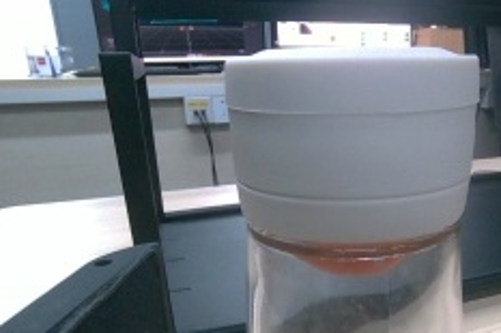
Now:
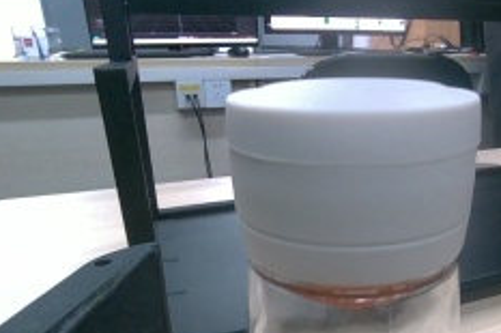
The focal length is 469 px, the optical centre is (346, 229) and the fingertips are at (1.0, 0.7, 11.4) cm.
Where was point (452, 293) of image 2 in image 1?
[454, 263]
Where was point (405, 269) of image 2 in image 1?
[405, 226]
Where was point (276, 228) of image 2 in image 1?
[271, 181]
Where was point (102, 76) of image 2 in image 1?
[105, 61]
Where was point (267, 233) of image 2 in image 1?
[265, 191]
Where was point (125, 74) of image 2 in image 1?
[129, 60]
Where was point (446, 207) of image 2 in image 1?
[446, 161]
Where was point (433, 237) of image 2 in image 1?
[433, 193]
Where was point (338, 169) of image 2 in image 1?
[335, 118]
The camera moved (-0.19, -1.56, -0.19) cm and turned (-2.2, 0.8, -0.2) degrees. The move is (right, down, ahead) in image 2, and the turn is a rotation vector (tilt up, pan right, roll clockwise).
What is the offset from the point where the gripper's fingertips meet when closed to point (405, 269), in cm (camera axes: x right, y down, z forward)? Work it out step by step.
In image 1: (405, 226)
Lens distortion: small
With the camera's turn undone = (405, 226) rotated by (2.2, -0.8, 0.2) degrees = (398, 208)
Disparity in y = 208 - 269 = -61 px
Pixels from centre = 208 - 229 = -21 px
Depth = (focal length * move down - pixels from centre * move ahead) / disparity = (469 * (-1.56) - (-21) * (-0.19)) / (-61) = (-731.64 - 3.99) / (-61) = -735.63 / (-61) = 12.1 cm
Right of the camera = (x - centre x) * depth / focal length = (405 - 346) * 12.1 / 469 = 1.5 cm
Down from the camera = (y - centre y) * depth / focal length = (269 - 229) * 12.1 / 469 = 1.0 cm
From the fingertips = (right, down, depth) - fingertips = (1.5, 1.0, 12.1) - (1.0, 0.7, 11.4) = (0.5, 0.3, 0.7) cm
Between the fingers? maybe
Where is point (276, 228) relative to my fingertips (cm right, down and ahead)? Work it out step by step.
In image 1: (271, 181)
Lens distortion: small
With the camera's turn undone = (271, 181) rotated by (2.2, -0.8, 0.2) degrees = (264, 162)
Disparity in y = 162 - 228 = -66 px
Pixels from centre = 162 - 229 = -67 px
Depth = (focal length * move down - pixels from centre * move ahead) / disparity = (469 * (-1.56) - (-67) * (-0.19)) / (-66) = (-731.64 - 12.73) / (-66) = -744.37 / (-66) = 11.3 cm
Right of the camera = (x - centre x) * depth / focal length = (276 - 346) * 11.3 / 469 = -1.7 cm
Down from the camera = (y - centre y) * depth / focal length = (228 - 229) * 11.3 / 469 = 0.0 cm
From the fingertips = (right, down, depth) - fingertips = (-1.7, 0.0, 11.3) - (1.0, 0.7, 11.4) = (-2.7, -0.7, -0.1) cm
Between the fingers? maybe
